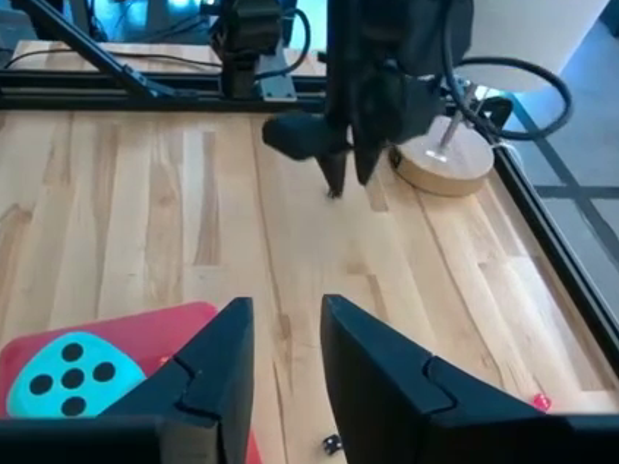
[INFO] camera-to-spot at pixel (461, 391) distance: 2.6 in
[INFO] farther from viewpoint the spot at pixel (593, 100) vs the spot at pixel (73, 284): the spot at pixel (593, 100)
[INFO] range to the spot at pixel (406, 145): 26.8 in
